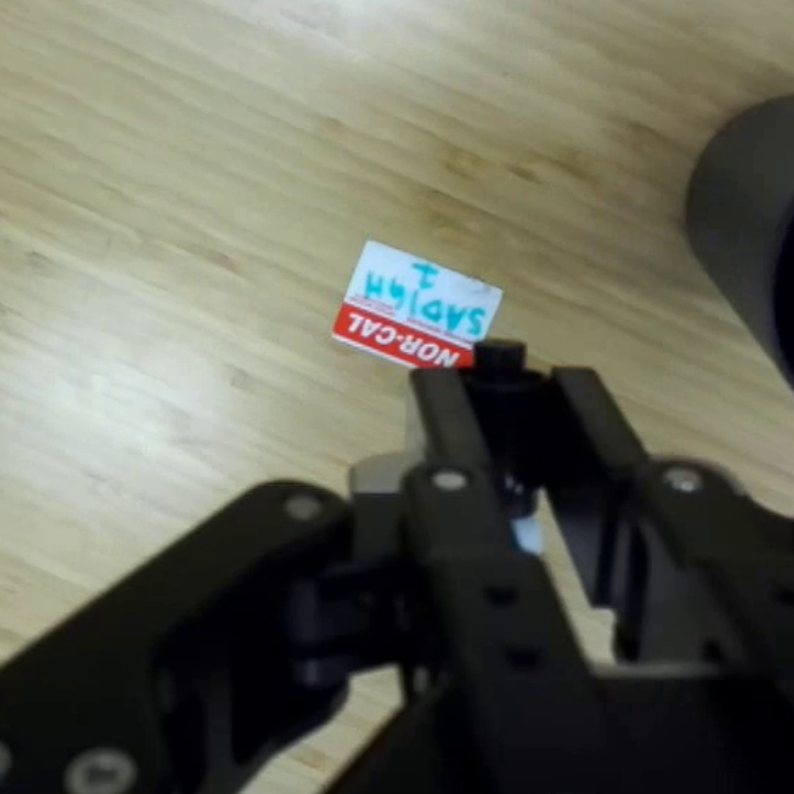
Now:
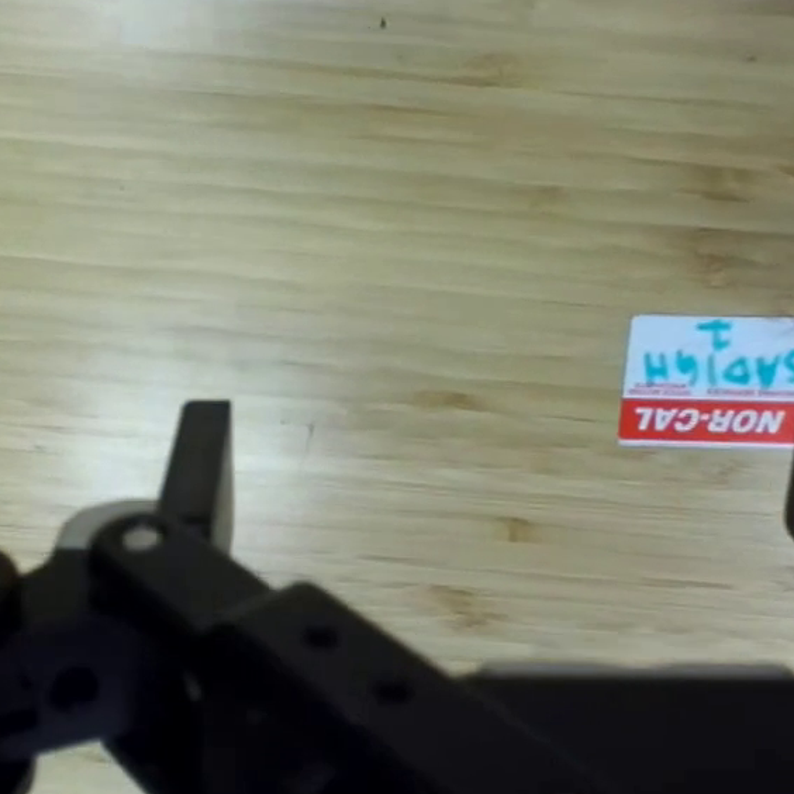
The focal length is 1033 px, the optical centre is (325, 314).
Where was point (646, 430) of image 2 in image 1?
[354, 332]
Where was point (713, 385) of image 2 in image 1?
[412, 314]
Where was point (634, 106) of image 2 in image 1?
[411, 80]
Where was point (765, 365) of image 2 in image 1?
[454, 312]
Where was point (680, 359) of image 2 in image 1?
[393, 286]
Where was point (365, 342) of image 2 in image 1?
[168, 191]
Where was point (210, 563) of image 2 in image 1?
on the gripper
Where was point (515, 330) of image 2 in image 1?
[281, 221]
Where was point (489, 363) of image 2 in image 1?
[255, 240]
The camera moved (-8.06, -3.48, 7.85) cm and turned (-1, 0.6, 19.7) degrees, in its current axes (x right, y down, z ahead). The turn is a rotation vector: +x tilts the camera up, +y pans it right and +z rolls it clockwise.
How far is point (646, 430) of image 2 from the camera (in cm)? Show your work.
Same point in image 1: (354, 332)
Lens distortion: small
Corrected for the turn = (354, 332) rotated by (1, -0.6, -19.7) degrees = (345, 305)
Disparity in x = 345 - 646 = -301 px
Pixels from centre = 345 - 325 = 20 px
Depth = (focal length * move right - pixels from centre * move ahead) / disparity = (1033 * (-8.06) - 20 * 7.85) / (-301) = (-8325.98 - 157) / (-301) = -8482.98 / (-301) = 28.2 cm
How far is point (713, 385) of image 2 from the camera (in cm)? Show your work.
Same point in image 1: (412, 314)
Lens distortion: small
Corrected for the turn = (412, 314) rotated by (1, -0.6, -19.7) degrees = (393, 269)
Disparity in x = 393 - 713 = -320 px
Pixels from centre = 393 - 325 = 68 px
Depth = (focal length * move right - pixels from centre * move ahead) / disparity = (1033 * (-8.06) - 68 * 7.85) / (-320) = (-8325.98 - 533.8) / (-320) = -8859.78 / (-320) = 27.7 cm
